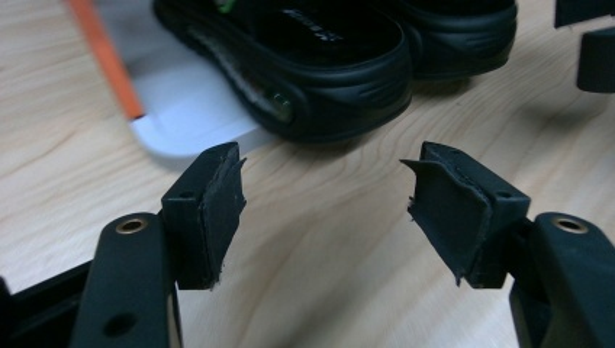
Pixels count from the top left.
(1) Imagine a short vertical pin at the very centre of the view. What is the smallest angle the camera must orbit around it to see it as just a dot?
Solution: ~35°.
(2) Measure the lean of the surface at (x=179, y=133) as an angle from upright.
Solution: ~82°.
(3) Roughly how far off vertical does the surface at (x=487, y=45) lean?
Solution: ~30°.
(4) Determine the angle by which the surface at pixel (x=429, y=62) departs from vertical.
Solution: ~4°.
